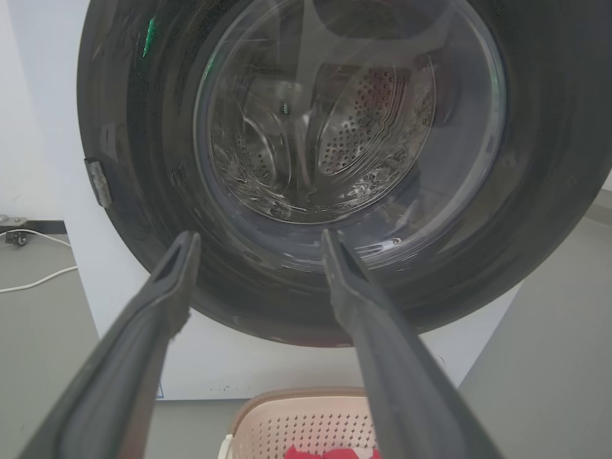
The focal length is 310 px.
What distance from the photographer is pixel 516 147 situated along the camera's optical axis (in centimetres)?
33.9

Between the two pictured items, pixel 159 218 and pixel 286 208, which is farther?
pixel 286 208

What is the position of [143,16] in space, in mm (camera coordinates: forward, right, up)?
(227, -129, 171)

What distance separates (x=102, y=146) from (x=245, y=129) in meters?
0.150

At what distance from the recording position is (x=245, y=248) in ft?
1.251

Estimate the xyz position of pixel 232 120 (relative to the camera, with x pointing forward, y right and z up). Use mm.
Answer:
(335, -81, 120)

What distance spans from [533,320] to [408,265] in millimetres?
679

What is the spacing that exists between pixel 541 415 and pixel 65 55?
930 mm

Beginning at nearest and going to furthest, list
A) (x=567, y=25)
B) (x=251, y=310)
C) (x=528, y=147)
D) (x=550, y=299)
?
(x=567, y=25) → (x=528, y=147) → (x=251, y=310) → (x=550, y=299)

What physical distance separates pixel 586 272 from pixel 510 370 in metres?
0.603

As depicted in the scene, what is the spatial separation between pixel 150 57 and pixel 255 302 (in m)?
0.289

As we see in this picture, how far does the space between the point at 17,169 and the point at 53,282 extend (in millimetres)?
374

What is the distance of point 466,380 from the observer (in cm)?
69.0

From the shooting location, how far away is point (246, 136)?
355 millimetres

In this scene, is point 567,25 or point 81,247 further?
point 81,247

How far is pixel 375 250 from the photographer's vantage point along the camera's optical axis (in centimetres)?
42.5

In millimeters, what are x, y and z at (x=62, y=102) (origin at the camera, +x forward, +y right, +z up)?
(265, -232, 121)

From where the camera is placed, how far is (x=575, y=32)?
0.897 feet

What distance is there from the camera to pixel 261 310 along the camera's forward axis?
39.9 centimetres

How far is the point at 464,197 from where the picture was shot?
1.259 ft

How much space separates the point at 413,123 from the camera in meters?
0.384

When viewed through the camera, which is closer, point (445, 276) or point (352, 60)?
point (352, 60)

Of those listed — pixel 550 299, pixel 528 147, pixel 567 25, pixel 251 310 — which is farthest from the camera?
pixel 550 299
